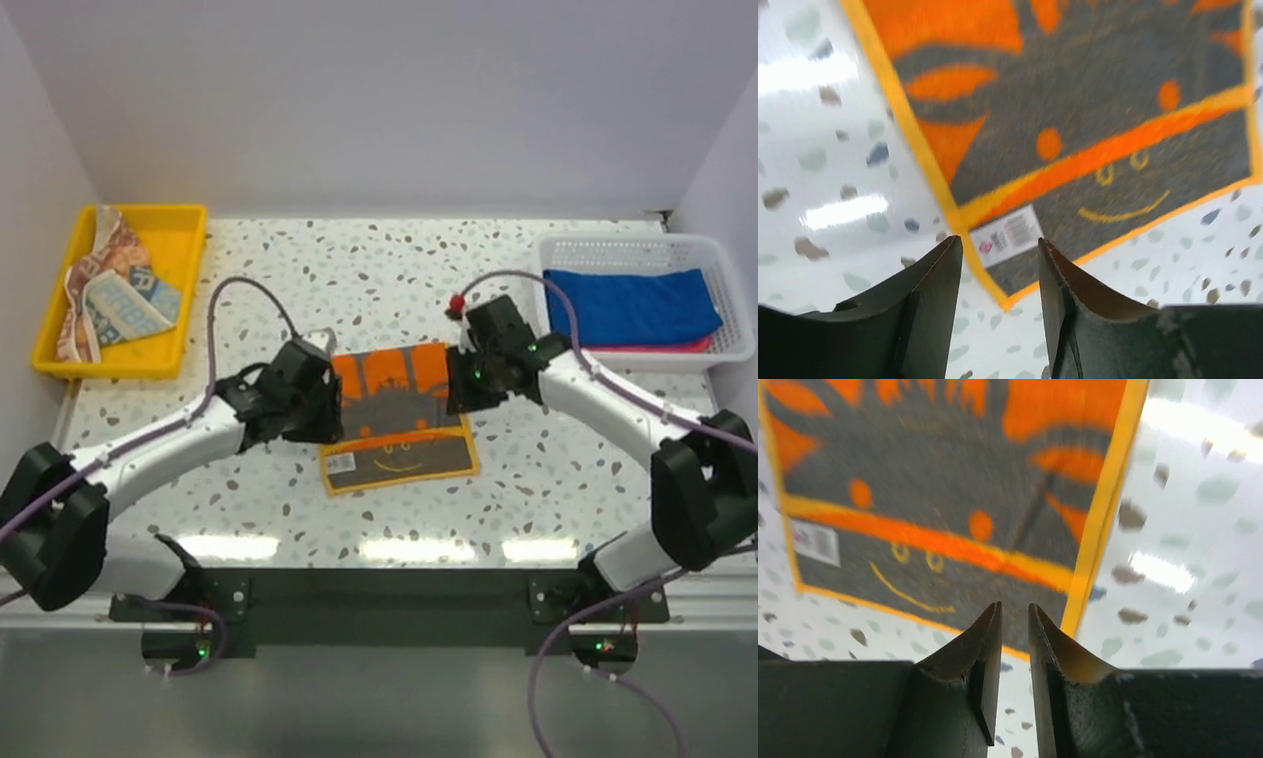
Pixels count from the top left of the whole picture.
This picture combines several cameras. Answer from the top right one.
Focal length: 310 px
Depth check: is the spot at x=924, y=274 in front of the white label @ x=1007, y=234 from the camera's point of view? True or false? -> True.
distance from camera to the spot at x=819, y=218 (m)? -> Estimated at 0.183 m.
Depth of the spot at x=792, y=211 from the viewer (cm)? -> The spot at x=792, y=211 sits about 17.8 cm away.
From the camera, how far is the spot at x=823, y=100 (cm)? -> Around 16.7 cm.
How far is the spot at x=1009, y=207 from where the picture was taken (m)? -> I'd say 0.209 m.
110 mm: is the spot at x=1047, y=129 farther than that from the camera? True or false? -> True.
